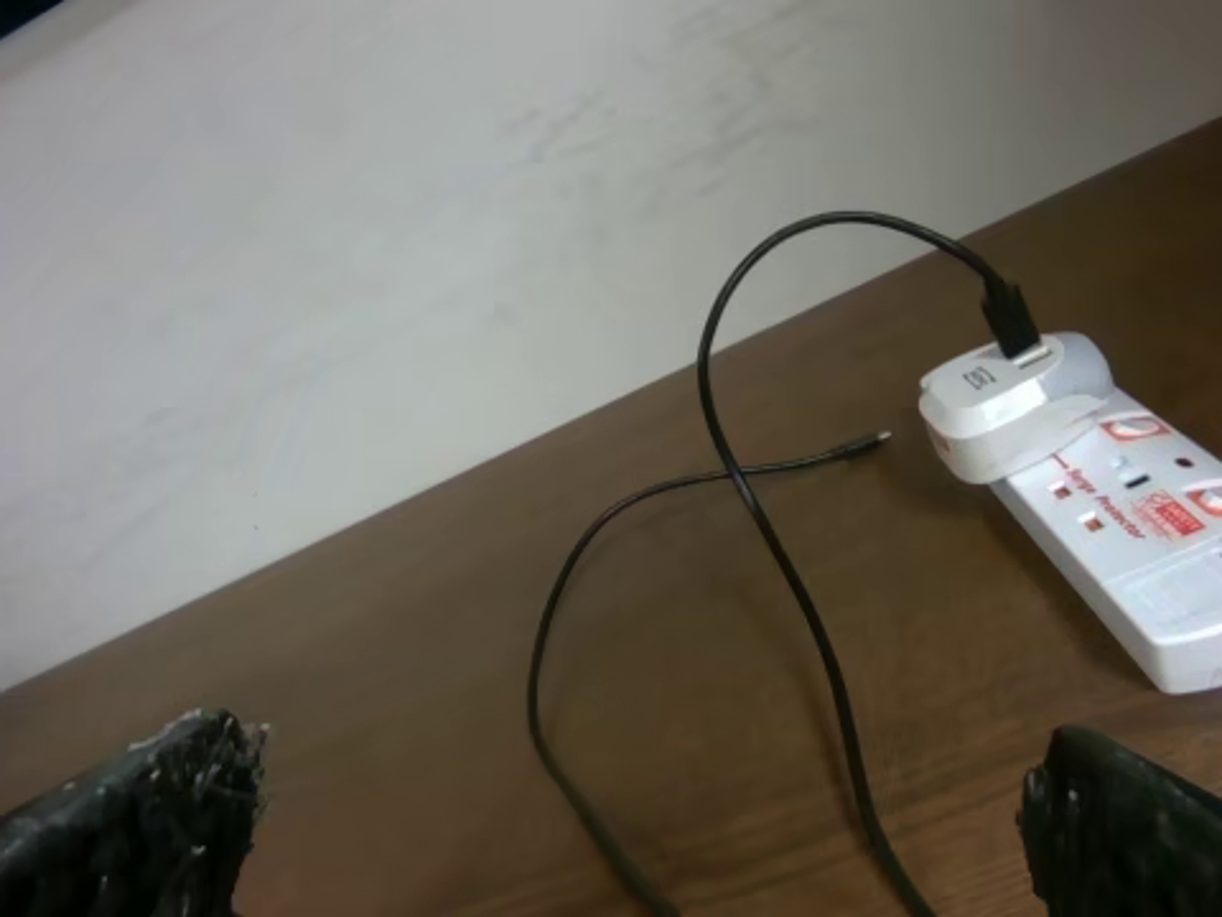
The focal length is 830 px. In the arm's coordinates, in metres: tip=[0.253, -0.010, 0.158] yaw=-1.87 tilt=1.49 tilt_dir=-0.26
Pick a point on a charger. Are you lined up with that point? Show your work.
Charger: at (777, 551)
Going straight down, the gripper lands: below the image
Offset right in the image ≈ -0.016 m
Offset up in the image ≈ 0.251 m
Image right, in the arm's axes = (cos(yaw), sin(yaw)) = (cos(-1.87), sin(-1.87)) = (-0.295, -0.956)
Image up, in the arm's axes = (-sin(yaw), cos(yaw)) = (0.956, -0.295)
Move = offset right * image right + offset up * image up = -0.016 * (-0.295, -0.956) + 0.251 * (0.956, -0.295) = (0.245, -0.059) m
New position = tip + move = (0.253, -0.010) + (0.245, -0.059) = (0.498, -0.069) m
Distance to move = sqrt(0.245^2 + (-0.059)^2) = 0.252 m
Lined up (within 0.02 m)? 0.252 >= 0.02, so no
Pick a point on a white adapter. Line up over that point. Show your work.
White adapter: at (1001, 408)
Going straight down, the gripper lands: below the image
Offset right in the image ≈ 0.093 m
Offset up in the image ≈ 0.222 m
Image right, in the arm's axes = (cos(yaw), sin(yaw)) = (cos(-1.87), sin(-1.87)) = (-0.295, -0.956)
Image up, in the arm's axes = (-sin(yaw), cos(yaw)) = (0.956, -0.295)
Move = offset right * image right + offset up * image up = 0.093 * (-0.295, -0.956) + 0.222 * (0.956, -0.295) = (0.185, -0.154) m
New position = tip + move = (0.253, -0.010) + (0.185, -0.154) = (0.438, -0.164) m
Distance to move = sqrt(0.185^2 + (-0.154)^2) = 0.241 m
Lined up to begin with (within 0.02 m)? 0.241 >= 0.02, so no
